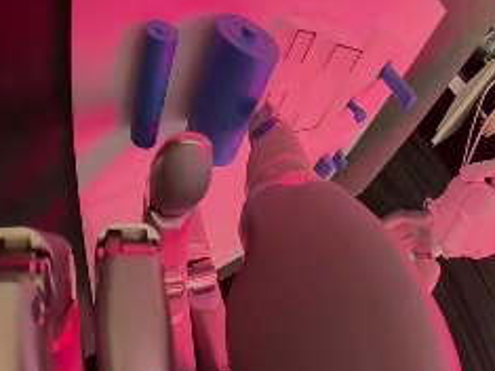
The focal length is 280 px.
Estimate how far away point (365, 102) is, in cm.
30.3
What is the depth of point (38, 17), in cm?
7.7
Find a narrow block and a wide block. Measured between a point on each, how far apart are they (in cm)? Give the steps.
Narrow block: at (152, 83), depth ≈ 11.0 cm
Wide block: at (236, 79), depth ≈ 11.9 cm
Offset across the image ≈ 3.5 cm
Depth offset = 11.9 − 11.0 = 0.9 cm
Distance = √(offset across the image² + depth offset²) = √(3.5² + 0.9²) = 3.6 cm
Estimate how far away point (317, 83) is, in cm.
18.3
